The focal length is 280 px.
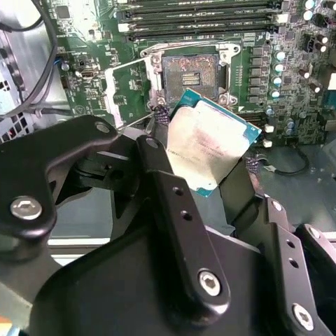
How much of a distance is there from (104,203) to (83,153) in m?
0.197

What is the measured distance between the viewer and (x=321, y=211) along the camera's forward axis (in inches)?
9.72

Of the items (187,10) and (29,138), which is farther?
(187,10)

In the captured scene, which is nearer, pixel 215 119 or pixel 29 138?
pixel 29 138

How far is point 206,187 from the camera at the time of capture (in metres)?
0.160

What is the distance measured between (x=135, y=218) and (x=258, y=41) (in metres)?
0.252

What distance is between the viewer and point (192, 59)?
0.285m

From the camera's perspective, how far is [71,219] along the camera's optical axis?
0.862 ft

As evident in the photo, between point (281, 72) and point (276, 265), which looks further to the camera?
point (281, 72)

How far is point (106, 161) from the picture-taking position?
10.2cm

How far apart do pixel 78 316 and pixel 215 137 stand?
0.354 feet

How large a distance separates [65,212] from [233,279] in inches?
9.17

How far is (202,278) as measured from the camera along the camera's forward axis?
62mm

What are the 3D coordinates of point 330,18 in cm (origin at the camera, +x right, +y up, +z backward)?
(15.3, 14.1, -25.2)

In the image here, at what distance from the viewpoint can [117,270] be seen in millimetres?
62

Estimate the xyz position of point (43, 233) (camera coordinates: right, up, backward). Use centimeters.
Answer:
(-2.7, -1.4, -6.1)

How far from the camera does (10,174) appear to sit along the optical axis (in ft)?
0.225

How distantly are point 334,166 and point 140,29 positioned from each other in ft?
0.763

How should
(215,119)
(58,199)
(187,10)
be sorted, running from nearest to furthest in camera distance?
(58,199)
(215,119)
(187,10)

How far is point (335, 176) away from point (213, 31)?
18.5 centimetres

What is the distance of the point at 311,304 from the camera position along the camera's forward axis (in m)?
0.071

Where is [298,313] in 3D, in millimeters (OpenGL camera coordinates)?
(31, -35, -65)

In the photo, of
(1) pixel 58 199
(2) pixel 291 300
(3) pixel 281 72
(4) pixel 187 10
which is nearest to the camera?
(2) pixel 291 300
